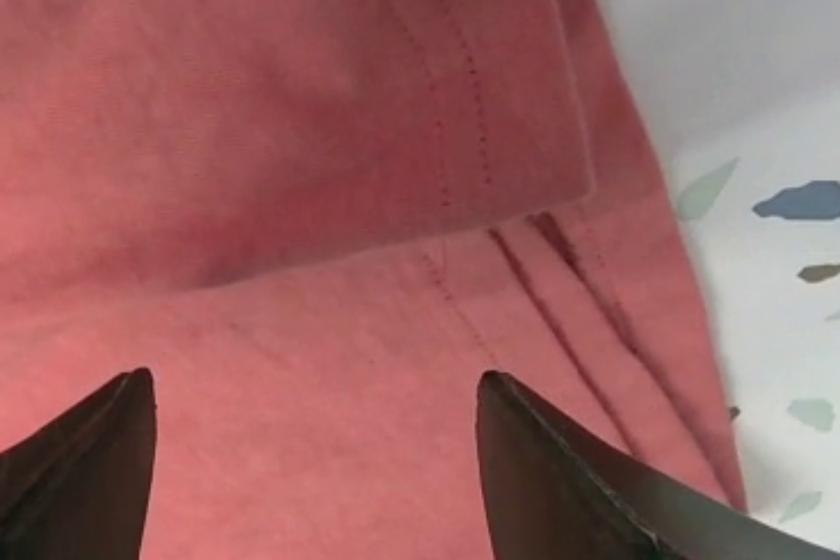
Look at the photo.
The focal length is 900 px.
Q: Which way is the cloth at column 26, row 60 from the gripper, left or right?
A: left
